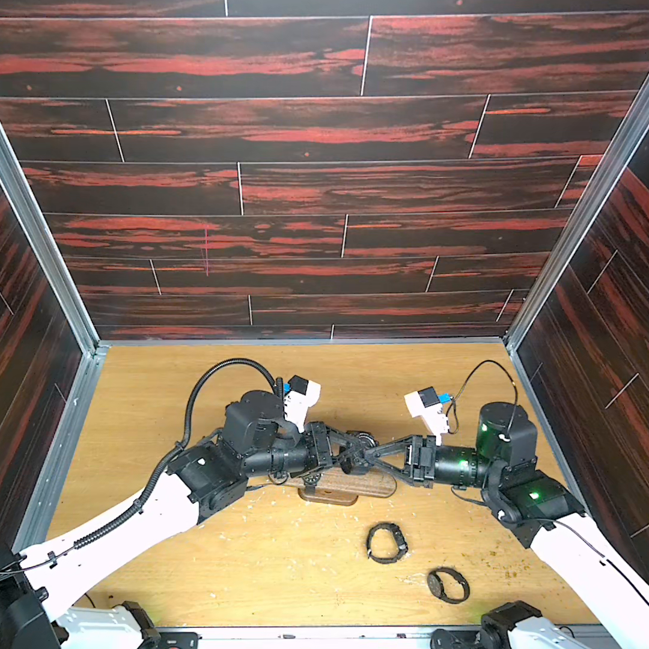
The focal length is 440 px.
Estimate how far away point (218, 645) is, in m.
0.770
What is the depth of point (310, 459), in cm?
61.6
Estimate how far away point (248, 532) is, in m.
0.894
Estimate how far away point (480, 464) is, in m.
0.607
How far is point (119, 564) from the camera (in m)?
0.474
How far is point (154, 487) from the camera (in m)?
0.514
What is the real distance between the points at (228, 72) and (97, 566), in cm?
77.2
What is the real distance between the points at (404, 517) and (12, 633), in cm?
72.5
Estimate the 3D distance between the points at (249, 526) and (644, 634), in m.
0.636
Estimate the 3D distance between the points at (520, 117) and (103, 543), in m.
0.965
